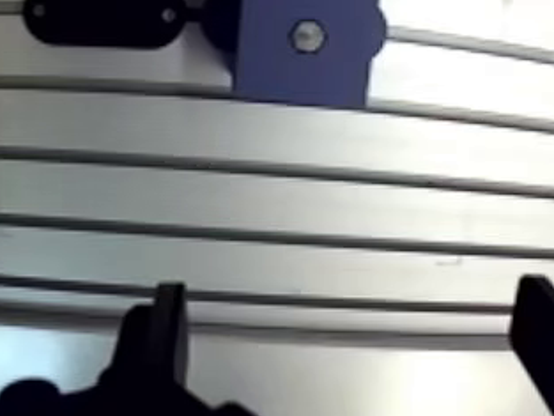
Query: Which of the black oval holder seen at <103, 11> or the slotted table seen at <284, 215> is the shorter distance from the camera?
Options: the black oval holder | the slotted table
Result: the black oval holder
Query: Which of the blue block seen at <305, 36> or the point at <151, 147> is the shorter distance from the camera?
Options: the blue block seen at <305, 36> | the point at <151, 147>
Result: the blue block seen at <305, 36>
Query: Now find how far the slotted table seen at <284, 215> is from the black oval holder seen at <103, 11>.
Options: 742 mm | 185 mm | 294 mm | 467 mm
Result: 185 mm
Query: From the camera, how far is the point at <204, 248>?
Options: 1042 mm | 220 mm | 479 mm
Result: 479 mm
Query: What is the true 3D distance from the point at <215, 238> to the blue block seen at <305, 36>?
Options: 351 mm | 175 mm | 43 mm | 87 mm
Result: 175 mm
